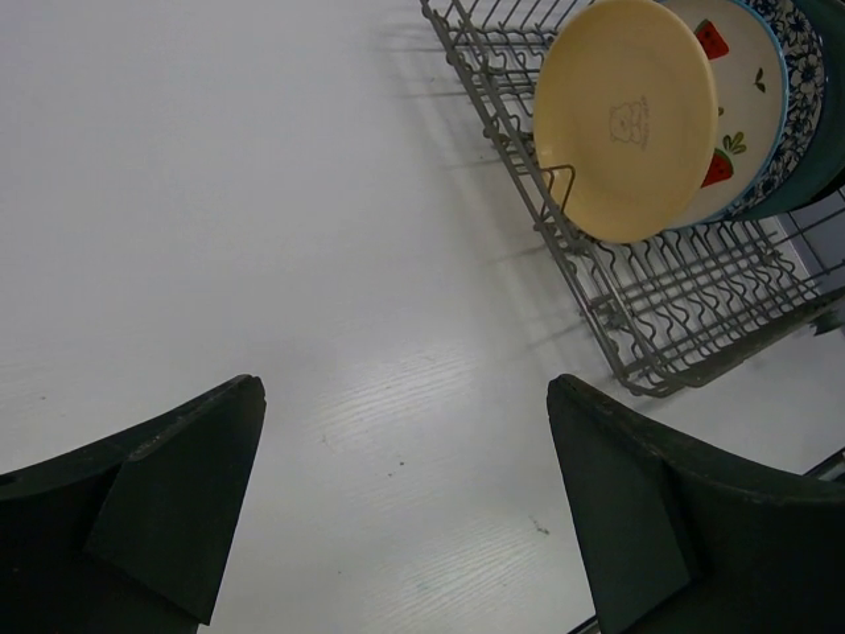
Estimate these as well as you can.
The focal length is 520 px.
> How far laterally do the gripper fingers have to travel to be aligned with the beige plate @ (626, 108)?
Looks like 17.1 cm right.
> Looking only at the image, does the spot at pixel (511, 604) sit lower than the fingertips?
Yes.
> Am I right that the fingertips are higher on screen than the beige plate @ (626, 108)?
No.
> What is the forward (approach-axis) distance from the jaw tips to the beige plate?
Still 31.9 cm.
